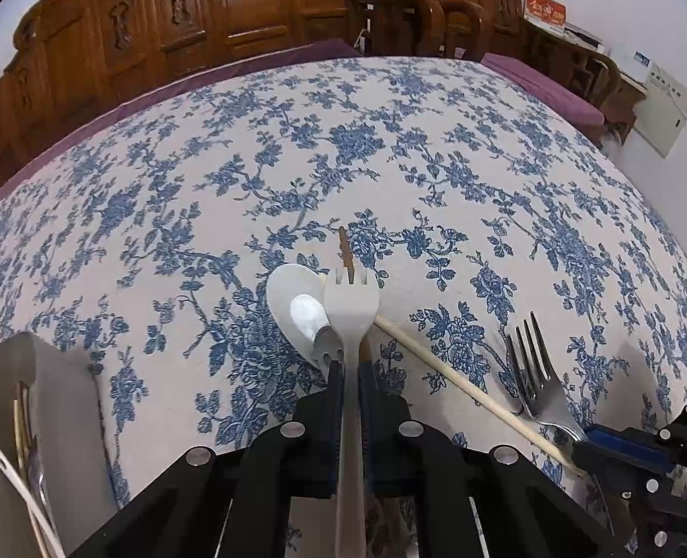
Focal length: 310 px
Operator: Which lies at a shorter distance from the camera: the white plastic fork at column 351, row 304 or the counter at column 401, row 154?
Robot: The closer one is the white plastic fork.
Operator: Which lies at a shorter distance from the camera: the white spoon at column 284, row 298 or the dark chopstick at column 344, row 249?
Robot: The closer one is the white spoon.
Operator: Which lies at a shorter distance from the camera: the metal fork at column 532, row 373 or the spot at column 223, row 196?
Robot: The closer one is the metal fork at column 532, row 373.
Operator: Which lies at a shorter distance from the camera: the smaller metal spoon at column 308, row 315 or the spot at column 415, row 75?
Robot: The closer one is the smaller metal spoon at column 308, row 315.
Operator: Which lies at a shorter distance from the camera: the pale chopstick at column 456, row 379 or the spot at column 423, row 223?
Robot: The closer one is the pale chopstick at column 456, row 379.
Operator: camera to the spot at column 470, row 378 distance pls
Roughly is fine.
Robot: I'd say 14 centimeters.
